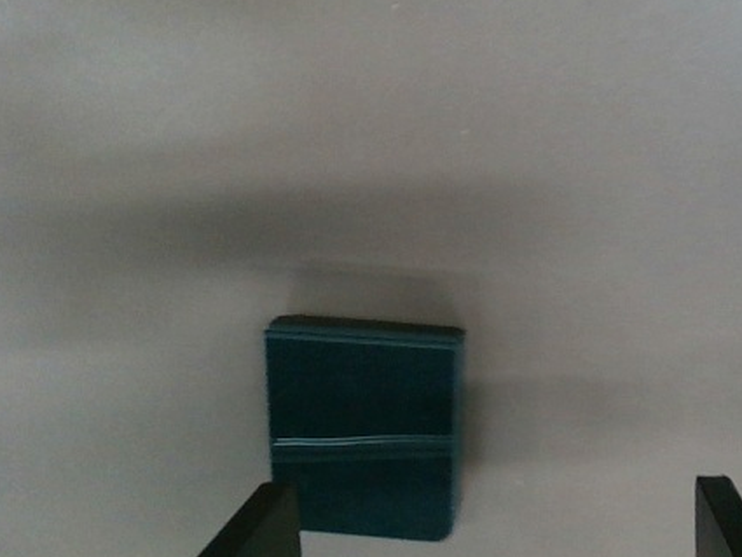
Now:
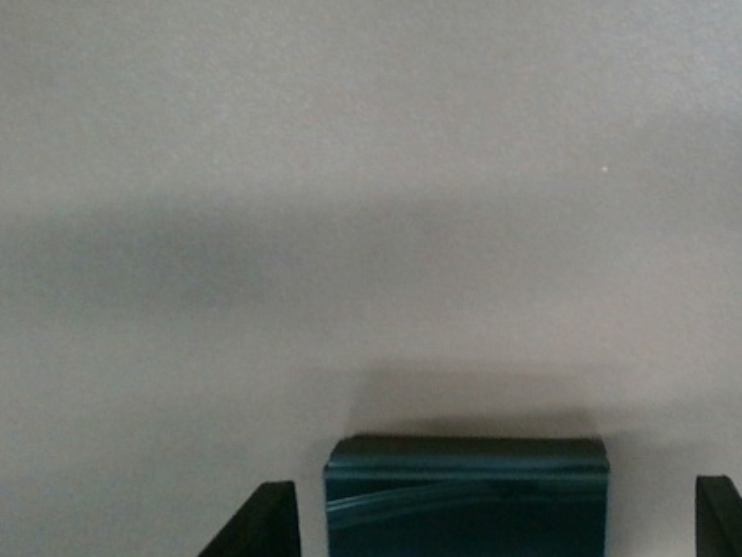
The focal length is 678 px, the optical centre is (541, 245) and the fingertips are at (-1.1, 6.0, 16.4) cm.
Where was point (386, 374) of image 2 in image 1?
[313, 271]
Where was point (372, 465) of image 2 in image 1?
[299, 330]
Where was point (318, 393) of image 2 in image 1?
[266, 283]
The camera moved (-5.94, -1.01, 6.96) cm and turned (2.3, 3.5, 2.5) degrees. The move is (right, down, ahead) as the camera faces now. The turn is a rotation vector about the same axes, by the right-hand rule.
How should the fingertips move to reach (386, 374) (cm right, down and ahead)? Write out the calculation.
Match in image 1: (313, 271)
Lens distortion: small
Corrected for the turn = (313, 271) rotated by (-2.3, -3.5, -2.5) degrees = (267, 310)
Parallax in x = 267 − 386 = -119 px
Pixels from centre = 267 − 541 = -274 px
Depth = (focal length × move right − pixels from centre × move ahead) / parallax = (678 × (-5.94) − (-274) × 6.96) / (-119) = (-4027.32 − (-1907.04)) / (-119) = -2120.28 / (-119) = 17.8 cm
Right of the camera = (x − centre x) × depth / focal length = (386 − 541) × 17.8 / 678 = -4.1 cm
Down from the camera = (y − centre y) × depth / focal length = (374 − 245) × 17.8 / 678 = 3.4 cm
Offset = (right, down, depth) − fingertips = (-4.1, 3.4, 17.8) − (-1.1, 6.0, 16.4) = (-3.0, -2.6, 1.4) cm
Between the fingers? no
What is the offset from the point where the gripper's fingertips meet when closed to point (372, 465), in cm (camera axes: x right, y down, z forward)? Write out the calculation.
Match in image 1: (299, 330)
Lens distortion: small
Corrected for the turn = (299, 330) rotated by (-2.3, -3.5, -2.5) degrees = (254, 372)
Parallax in x = 254 − 372 = -118 px
Pixels from centre = 254 − 541 = -287 px
Depth = (focal length × move right − pixels from centre × move ahead) / parallax = (678 × (-5.94) − (-287) × 6.96) / (-118) = (-4027.32 − (-1997.52)) / (-118) = -2029.8 / (-118) = 17.2 cm
Right of the camera = (x − centre x) × depth / focal length = (372 − 541) × 17.2 / 678 = -4.3 cm
Down from the camera = (y − centre y) × depth / focal length = (465 − 245) × 17.2 / 678 = 5.6 cm
Offset = (right, down, depth) − fingertips = (-4.3, 5.6, 17.2) − (-1.1, 6.0, 16.4) = (-3.2, -0.4, 0.8) cm
Between the fingers? maybe
